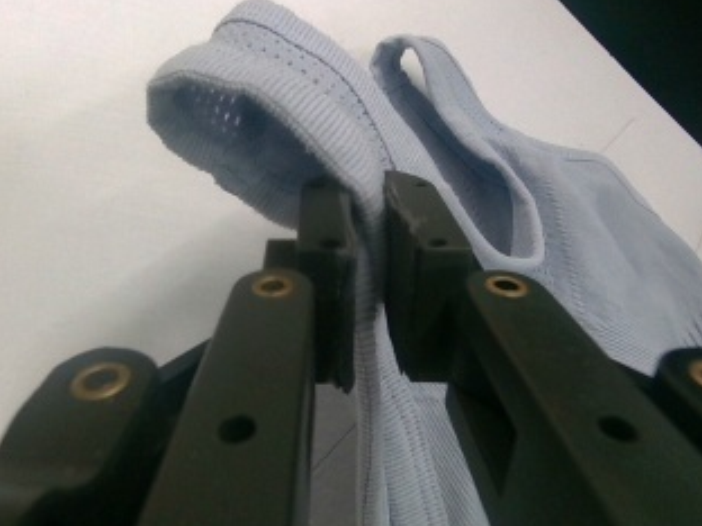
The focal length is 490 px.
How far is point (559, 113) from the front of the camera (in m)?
0.347

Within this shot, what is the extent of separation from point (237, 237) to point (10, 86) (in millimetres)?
99

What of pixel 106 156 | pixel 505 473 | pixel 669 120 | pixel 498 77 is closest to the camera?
pixel 505 473

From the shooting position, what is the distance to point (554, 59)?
15.02 inches

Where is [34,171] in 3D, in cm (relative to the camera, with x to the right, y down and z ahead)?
(-10.9, -3.1, 16.2)

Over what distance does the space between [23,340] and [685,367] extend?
6.24 inches

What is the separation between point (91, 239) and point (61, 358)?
4.2 cm

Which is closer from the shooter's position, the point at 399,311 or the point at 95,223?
the point at 399,311

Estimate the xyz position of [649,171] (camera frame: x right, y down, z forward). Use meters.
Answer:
(0.218, -0.067, 0.366)

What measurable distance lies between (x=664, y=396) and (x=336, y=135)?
75 millimetres

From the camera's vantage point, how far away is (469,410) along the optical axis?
0.082 m

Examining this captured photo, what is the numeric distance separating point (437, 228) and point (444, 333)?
0.020 m

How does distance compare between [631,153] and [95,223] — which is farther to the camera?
[631,153]

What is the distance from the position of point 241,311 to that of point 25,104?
6.16 inches

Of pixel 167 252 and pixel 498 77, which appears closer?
pixel 167 252

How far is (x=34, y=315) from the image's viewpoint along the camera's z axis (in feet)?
0.469

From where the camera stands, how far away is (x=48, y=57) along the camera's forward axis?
0.184m

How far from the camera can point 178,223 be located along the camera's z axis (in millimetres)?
179

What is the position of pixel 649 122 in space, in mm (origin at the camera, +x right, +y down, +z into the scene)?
(241, -114, 403)

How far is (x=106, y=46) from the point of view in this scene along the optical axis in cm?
19.9

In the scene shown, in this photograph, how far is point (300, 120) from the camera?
4.04 inches

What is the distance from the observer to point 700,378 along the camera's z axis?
6.4 cm

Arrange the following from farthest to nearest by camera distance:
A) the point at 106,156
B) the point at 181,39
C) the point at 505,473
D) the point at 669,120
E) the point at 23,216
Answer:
the point at 669,120, the point at 181,39, the point at 106,156, the point at 23,216, the point at 505,473
